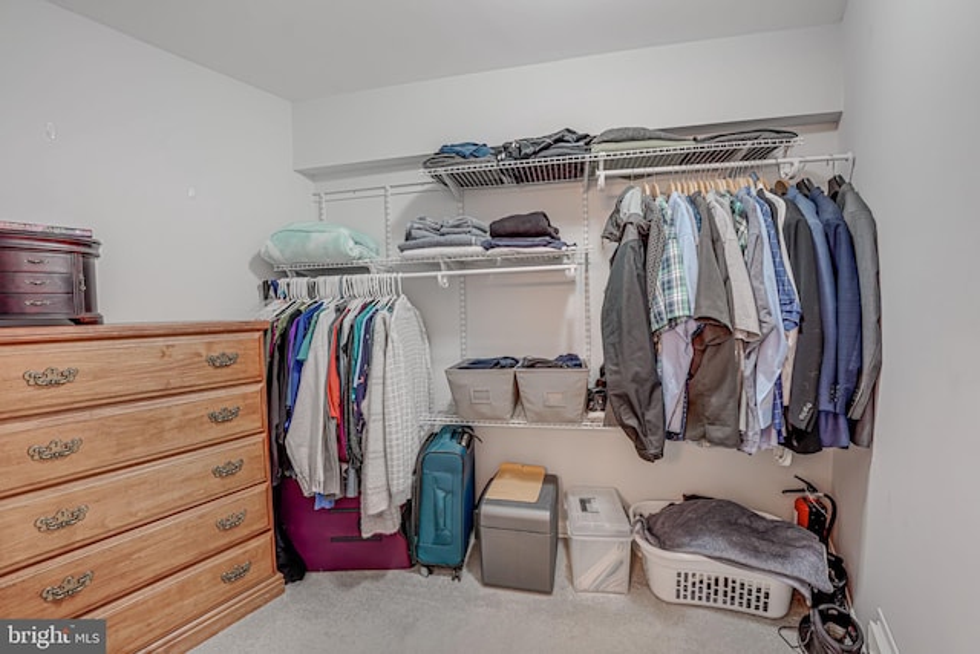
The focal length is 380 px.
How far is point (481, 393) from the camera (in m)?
1.649
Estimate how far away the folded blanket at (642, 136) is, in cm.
156.8
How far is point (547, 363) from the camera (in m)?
1.723
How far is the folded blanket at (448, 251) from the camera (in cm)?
167.4
